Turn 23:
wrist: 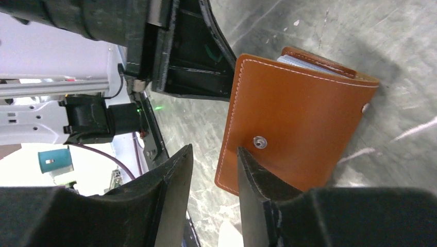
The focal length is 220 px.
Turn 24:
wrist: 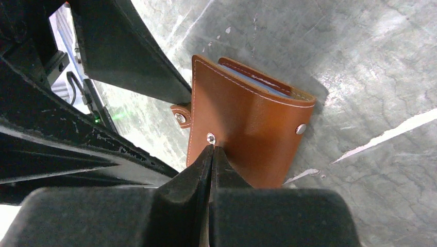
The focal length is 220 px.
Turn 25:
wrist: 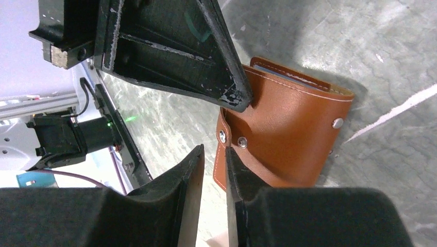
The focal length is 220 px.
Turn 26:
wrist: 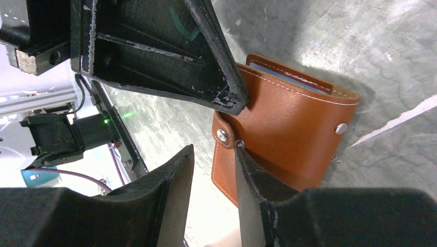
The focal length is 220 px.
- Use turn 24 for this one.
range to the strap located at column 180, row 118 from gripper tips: 4.2 centimetres.
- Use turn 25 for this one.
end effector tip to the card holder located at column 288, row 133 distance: 5.0 centimetres.
